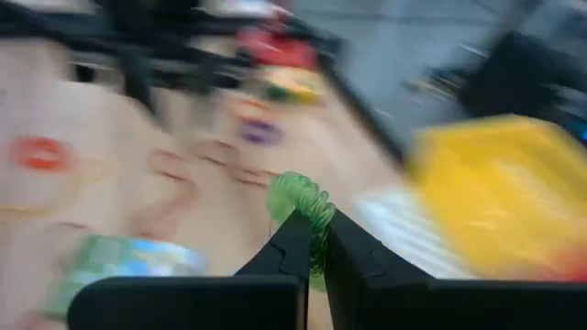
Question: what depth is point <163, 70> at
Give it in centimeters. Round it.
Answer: Around 30 centimeters.

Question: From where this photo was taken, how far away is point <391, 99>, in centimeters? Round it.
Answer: 218 centimeters, roughly.

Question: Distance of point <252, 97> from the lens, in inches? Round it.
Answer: Approximately 21 inches.

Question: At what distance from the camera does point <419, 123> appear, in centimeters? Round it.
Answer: Depth: 205 centimeters.

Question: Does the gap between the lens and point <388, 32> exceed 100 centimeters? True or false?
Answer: true

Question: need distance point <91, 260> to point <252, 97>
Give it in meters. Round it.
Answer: Best guess: 0.35 meters.

